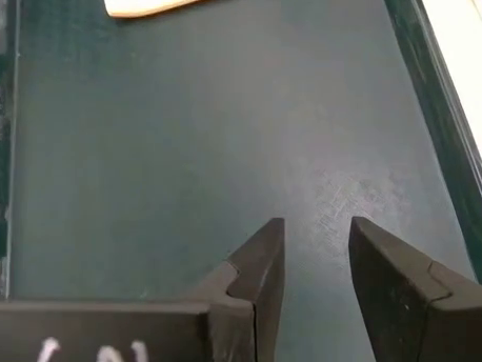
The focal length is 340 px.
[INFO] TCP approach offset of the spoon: 22.2 centimetres
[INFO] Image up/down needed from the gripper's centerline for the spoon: Up
